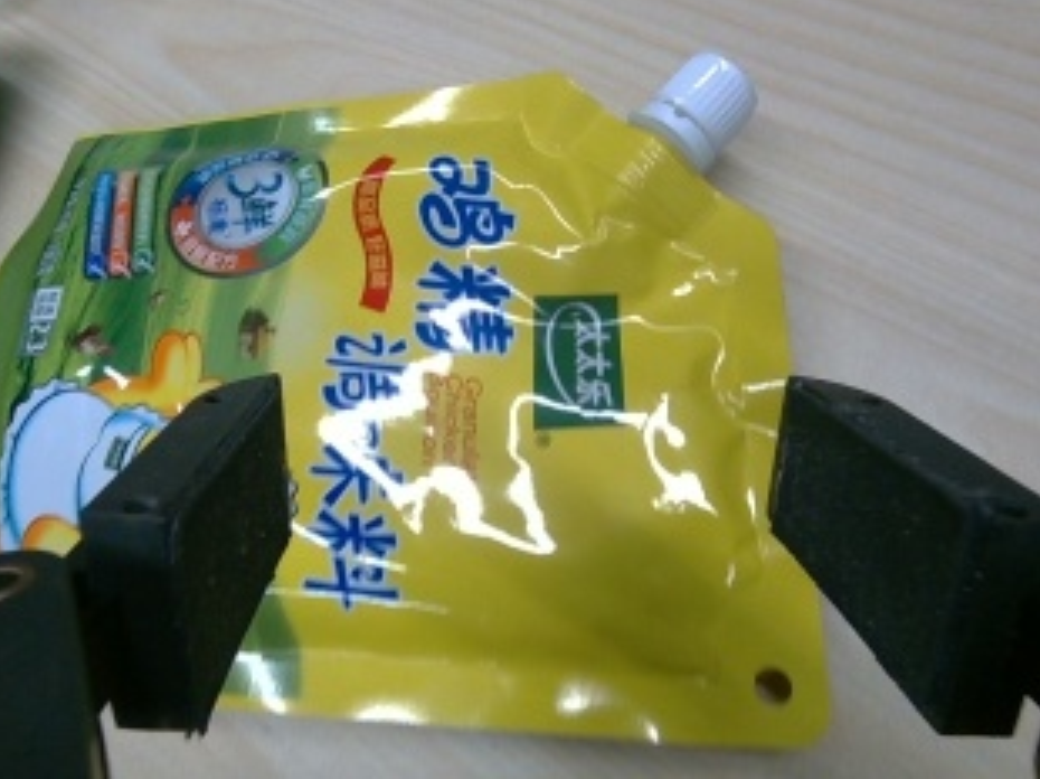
Question: In 'from the camera, the pouch at (457, 360) is on the ___ of the white cap at (699, 105)', which option is incorrect, right or left?
Answer: right

Question: Suppose each object is pasted where the other one was. Is the pouch at (457, 360) now to the left or right of the white cap at (699, 105)?
Answer: right

